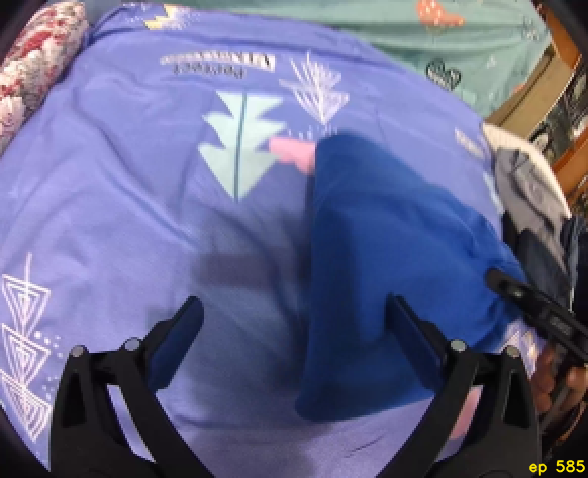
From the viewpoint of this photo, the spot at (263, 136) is 0.23 m away.
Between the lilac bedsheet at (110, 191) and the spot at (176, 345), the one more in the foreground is the spot at (176, 345).
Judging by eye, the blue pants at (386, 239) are 0.13 m from the camera.
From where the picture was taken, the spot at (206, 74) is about 0.23 m away.
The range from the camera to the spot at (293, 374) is 0.15 m.
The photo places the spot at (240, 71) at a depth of 0.25 m.
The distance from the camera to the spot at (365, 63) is 0.36 m.
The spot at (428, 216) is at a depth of 0.14 m.
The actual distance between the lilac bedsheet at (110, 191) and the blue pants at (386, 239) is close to 0.23 m.
